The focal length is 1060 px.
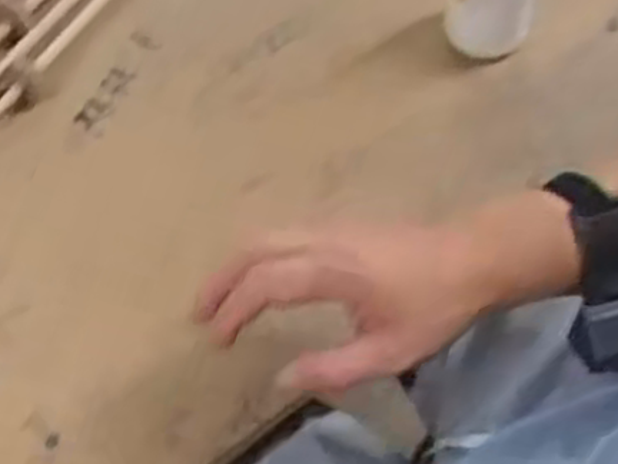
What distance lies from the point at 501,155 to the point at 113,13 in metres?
0.308

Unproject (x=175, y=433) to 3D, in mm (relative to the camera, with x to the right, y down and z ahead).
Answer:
(-81, 121, 635)

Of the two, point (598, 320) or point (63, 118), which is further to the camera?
point (63, 118)

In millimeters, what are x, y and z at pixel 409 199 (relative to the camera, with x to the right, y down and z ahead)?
(68, -22, 720)

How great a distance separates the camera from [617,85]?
0.770m

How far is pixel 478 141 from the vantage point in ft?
2.435

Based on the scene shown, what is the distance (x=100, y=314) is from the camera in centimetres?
67.1

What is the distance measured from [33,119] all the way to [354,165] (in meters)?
0.231

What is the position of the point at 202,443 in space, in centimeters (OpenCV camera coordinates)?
(-6.4, 12.7, 63.3)

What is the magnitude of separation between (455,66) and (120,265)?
0.288m

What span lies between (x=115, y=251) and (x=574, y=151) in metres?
0.321

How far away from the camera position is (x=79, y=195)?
711 millimetres

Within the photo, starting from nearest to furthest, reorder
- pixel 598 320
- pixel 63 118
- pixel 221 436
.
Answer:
pixel 598 320
pixel 221 436
pixel 63 118

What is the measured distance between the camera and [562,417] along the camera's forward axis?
621mm

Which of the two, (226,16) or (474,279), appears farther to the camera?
(226,16)

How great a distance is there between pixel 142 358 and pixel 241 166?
0.158 metres

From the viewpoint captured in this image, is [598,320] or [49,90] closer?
[598,320]

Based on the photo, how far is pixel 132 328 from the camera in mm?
667

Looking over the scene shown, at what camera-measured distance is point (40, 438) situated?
24.99 inches

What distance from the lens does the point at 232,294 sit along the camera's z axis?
0.558 metres

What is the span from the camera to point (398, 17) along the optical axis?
0.812 m

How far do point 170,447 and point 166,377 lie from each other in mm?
43

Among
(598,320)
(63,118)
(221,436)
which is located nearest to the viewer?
(598,320)
